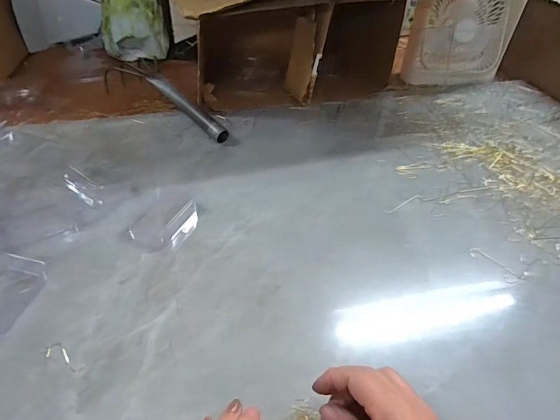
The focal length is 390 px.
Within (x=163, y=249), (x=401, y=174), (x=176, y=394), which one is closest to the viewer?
(x=176, y=394)

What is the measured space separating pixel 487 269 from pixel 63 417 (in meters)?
0.45

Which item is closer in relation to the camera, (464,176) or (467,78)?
(464,176)

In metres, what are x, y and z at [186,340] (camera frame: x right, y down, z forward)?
(-0.091, 0.125, 0.372)

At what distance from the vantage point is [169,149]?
59.6cm

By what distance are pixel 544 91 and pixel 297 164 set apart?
594 millimetres

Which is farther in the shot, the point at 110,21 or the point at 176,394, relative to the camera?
the point at 110,21

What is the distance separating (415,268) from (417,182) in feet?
0.55

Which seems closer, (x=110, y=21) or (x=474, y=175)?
(x=474, y=175)

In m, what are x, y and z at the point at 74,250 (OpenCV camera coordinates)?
(-0.241, 0.048, 0.445)

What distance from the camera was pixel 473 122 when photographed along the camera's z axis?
0.71m

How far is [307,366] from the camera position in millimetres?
363

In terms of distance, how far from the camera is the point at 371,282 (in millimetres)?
438

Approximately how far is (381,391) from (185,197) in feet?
1.12

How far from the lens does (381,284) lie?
43.8cm

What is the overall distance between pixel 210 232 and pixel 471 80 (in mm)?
693

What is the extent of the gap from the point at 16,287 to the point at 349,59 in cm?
77.3

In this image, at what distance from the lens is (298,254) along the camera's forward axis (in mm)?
457

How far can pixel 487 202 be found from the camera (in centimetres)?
54.1

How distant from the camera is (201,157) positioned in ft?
1.92

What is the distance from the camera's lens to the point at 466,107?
0.74 metres

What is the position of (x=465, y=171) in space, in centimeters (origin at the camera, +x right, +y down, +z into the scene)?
(27.6, -5.7, 59.3)

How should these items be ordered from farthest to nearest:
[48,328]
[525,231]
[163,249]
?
[525,231], [163,249], [48,328]
